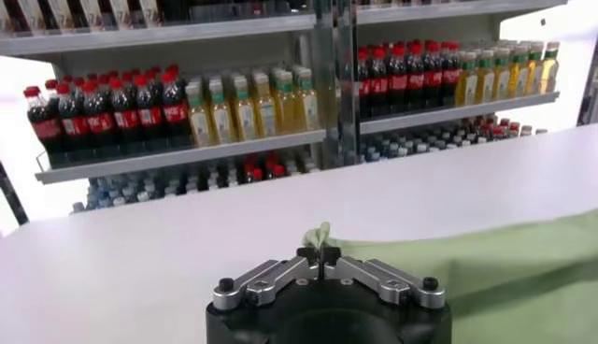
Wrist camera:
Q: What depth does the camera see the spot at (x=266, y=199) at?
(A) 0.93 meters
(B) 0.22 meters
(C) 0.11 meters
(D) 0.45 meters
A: (D) 0.45 meters
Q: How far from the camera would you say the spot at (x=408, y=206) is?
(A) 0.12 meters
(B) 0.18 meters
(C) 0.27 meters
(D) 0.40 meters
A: (D) 0.40 meters
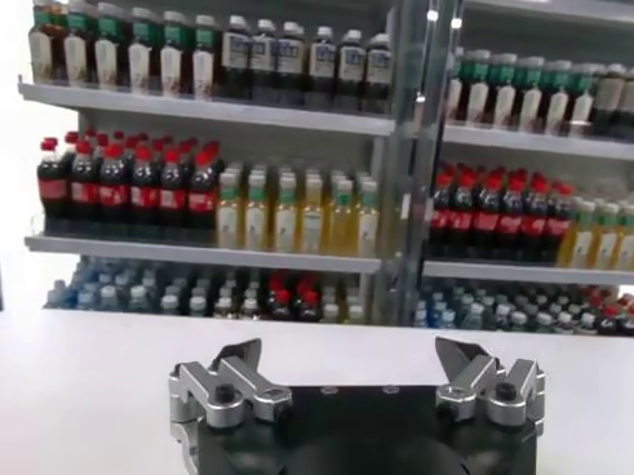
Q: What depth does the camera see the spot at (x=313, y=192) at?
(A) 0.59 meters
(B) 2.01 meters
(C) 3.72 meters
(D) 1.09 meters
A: (D) 1.09 meters
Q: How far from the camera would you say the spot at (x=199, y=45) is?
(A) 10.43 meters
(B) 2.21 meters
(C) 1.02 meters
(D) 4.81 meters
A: (C) 1.02 meters
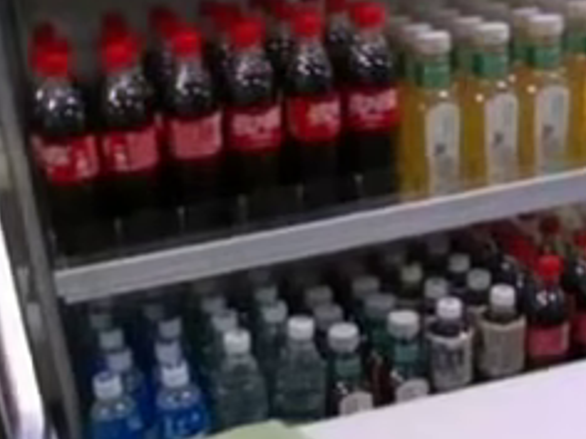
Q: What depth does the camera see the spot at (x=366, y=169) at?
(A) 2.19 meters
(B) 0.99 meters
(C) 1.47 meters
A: (B) 0.99 meters
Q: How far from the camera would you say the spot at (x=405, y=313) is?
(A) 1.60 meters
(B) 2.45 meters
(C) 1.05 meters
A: (C) 1.05 meters
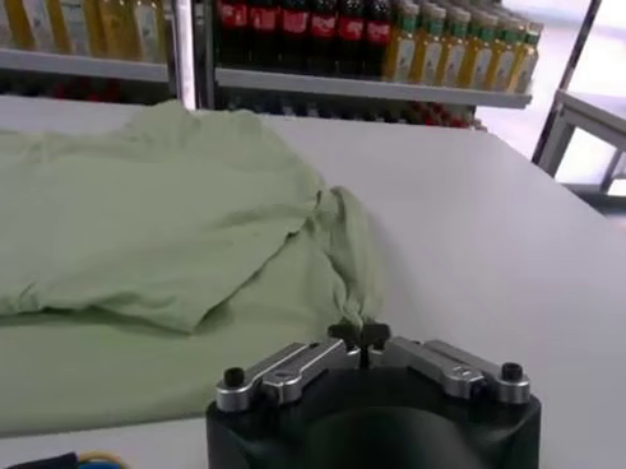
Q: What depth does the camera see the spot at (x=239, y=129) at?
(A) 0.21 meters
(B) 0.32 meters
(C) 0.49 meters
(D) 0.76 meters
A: (C) 0.49 meters
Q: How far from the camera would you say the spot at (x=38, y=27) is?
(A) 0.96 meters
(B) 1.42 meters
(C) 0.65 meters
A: (A) 0.96 meters
